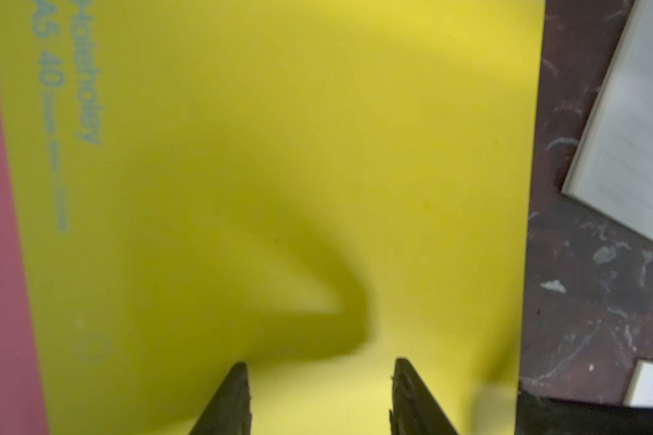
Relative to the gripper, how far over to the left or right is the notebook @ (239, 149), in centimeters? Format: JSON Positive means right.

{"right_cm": -2.1}

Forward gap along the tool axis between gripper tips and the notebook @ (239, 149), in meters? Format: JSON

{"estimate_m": 0.021}

